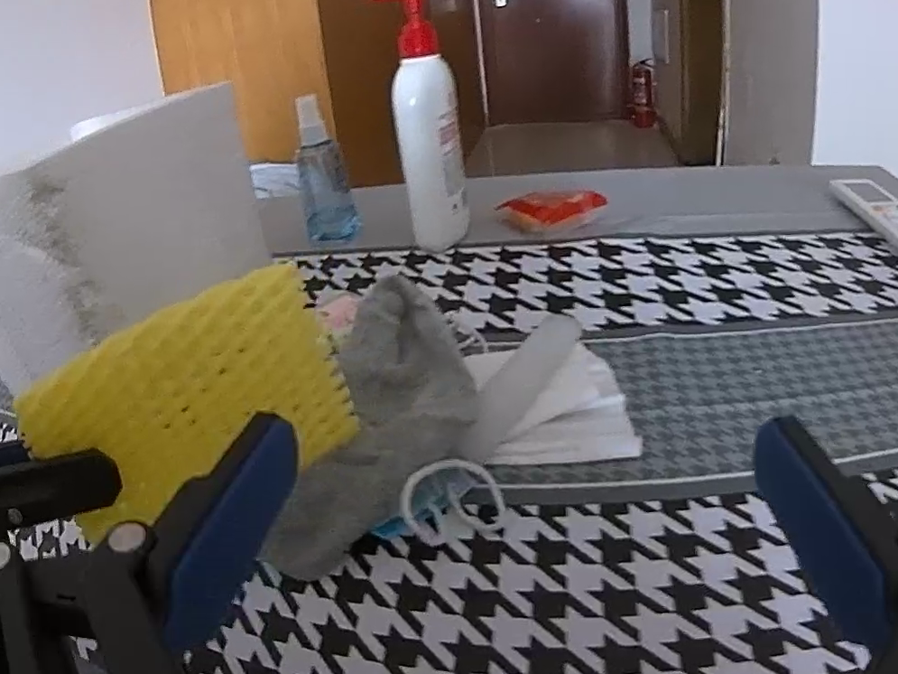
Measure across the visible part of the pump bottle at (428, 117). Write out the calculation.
Physical size ~ 4.9 cm
Edges: (393, 124), (458, 113)
Size in pixels = sqrt((458 - 393)**2 + (124 - 113)**2) = 66 px
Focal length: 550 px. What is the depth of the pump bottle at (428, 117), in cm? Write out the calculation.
Depth = focal length * physical size / size in pixels = 550 * 4.9 / 66 = 40.8 cm
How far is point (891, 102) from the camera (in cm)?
116.1
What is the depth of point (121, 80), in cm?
119.8
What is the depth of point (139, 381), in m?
0.135
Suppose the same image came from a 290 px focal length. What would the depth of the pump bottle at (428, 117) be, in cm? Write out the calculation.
Depth = focal length * physical size / size in pixels = 290 * 4.9 / 66 = 21.5 cm
